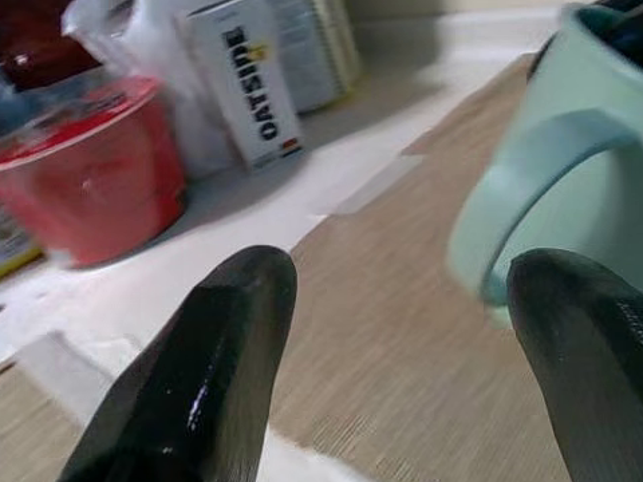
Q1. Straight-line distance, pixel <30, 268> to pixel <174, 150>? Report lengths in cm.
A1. My estimate is 13.0 centimetres.

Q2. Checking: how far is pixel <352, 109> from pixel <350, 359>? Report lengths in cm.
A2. That's roughly 26.3 centimetres.

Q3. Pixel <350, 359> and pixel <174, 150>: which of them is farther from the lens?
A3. Pixel <174, 150> is further.

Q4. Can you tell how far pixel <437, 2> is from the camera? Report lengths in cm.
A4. Roughly 45.0 centimetres from the viewpoint.

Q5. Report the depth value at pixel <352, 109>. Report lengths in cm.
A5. It's 43.1 centimetres away.

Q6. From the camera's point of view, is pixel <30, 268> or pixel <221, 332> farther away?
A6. My answer is pixel <30, 268>.

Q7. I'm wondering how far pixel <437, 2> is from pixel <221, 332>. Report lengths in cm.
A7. The distance is about 45.1 centimetres.

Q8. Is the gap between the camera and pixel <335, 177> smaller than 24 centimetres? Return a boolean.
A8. false

